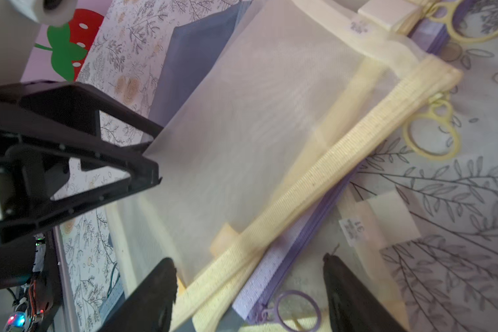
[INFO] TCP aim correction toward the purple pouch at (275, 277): 0.014 meters right, 0.027 meters down.
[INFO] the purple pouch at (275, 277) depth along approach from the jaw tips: 0.016 meters.
